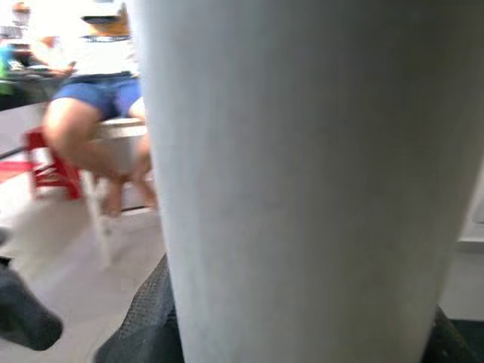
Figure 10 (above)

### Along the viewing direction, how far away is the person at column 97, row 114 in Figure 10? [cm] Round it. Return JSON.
{"result_cm": 93}

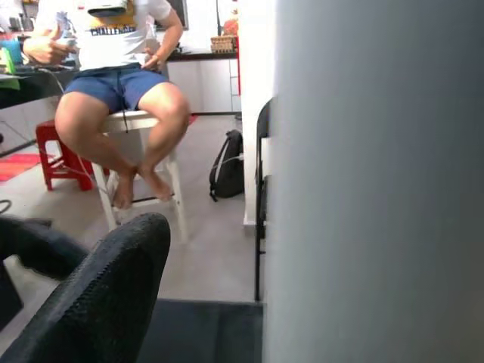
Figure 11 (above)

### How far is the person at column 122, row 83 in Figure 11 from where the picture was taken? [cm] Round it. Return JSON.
{"result_cm": 111}

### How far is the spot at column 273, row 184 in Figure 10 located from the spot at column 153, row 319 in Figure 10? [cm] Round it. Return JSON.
{"result_cm": 4}

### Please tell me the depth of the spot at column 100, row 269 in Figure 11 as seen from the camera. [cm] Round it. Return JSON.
{"result_cm": 7}

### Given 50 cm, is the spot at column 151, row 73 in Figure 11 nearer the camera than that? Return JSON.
{"result": false}

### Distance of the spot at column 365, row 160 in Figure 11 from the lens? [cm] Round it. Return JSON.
{"result_cm": 5}

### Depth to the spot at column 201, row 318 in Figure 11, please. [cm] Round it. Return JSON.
{"result_cm": 28}

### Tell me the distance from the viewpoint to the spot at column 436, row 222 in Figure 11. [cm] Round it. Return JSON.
{"result_cm": 5}

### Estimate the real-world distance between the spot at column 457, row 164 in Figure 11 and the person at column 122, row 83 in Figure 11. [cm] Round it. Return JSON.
{"result_cm": 121}

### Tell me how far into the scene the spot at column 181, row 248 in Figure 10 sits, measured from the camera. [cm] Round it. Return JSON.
{"result_cm": 6}

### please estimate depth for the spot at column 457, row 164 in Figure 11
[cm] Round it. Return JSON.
{"result_cm": 5}

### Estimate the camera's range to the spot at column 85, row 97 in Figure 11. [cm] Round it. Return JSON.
{"result_cm": 103}

